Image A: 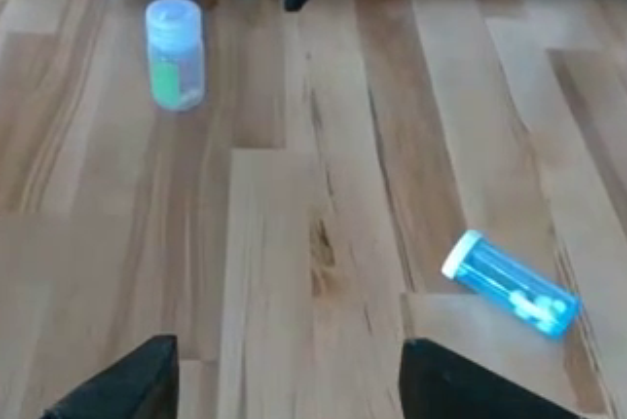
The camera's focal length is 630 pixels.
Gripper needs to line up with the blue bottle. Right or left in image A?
Right.
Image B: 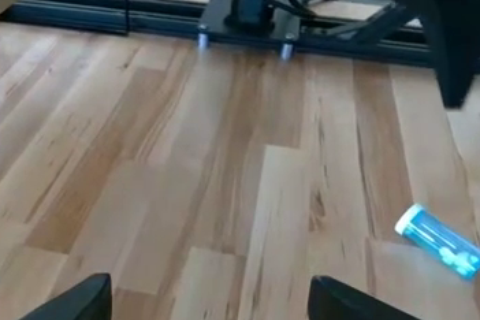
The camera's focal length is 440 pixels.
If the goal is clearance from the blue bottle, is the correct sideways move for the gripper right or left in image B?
Left.
